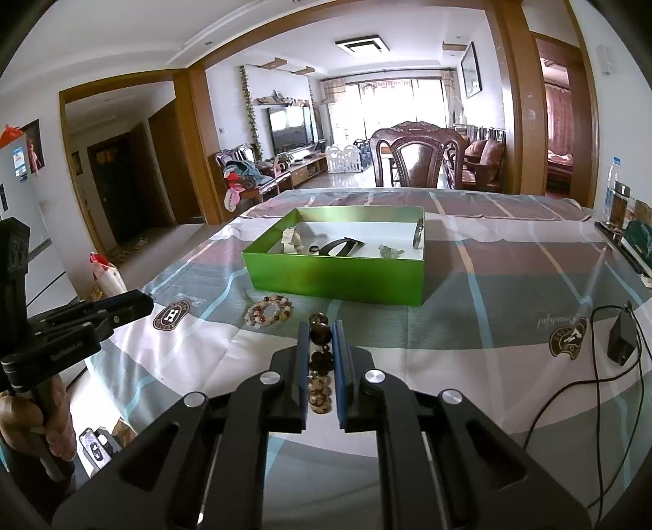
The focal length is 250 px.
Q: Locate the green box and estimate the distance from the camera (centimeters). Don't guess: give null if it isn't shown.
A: (x=334, y=281), 35.0 centimeters
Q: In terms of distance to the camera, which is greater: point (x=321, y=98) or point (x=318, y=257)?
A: Point (x=321, y=98)
